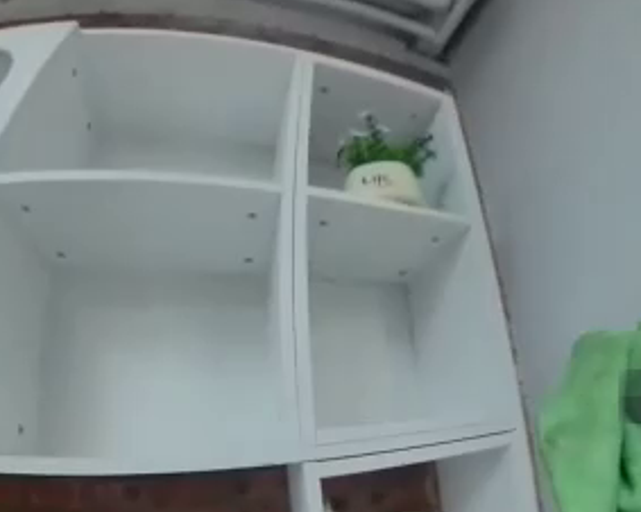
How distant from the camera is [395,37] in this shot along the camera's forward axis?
1.210 m

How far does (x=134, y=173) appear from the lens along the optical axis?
0.427 m

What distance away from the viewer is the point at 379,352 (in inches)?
24.37

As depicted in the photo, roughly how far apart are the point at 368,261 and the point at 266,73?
0.391 m

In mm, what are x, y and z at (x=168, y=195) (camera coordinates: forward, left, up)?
(450, 192, 79)

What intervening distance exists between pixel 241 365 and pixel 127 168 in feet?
1.496

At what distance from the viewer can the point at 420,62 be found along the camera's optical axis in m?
1.286

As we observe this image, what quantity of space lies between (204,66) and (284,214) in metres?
0.381

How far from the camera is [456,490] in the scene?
43.7 cm

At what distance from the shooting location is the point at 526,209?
80.9cm

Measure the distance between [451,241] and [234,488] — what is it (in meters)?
0.563

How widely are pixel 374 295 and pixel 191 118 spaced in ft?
1.680

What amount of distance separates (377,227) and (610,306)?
1.660 ft

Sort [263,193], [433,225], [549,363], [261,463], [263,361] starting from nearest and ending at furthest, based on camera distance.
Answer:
[261,463]
[263,193]
[433,225]
[263,361]
[549,363]

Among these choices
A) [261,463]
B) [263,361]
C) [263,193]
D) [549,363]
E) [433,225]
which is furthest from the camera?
[549,363]

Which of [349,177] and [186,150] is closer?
[349,177]

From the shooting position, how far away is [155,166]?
71.0cm

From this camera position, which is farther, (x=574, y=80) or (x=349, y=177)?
(x=574, y=80)

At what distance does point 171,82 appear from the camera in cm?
63.9

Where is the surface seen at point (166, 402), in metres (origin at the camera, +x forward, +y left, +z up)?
(0.517, 0.256, -0.218)

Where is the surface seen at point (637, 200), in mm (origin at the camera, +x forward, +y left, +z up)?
(505, -600, 150)

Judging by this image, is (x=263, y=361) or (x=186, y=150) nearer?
(x=263, y=361)

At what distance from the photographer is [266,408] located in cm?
53.8
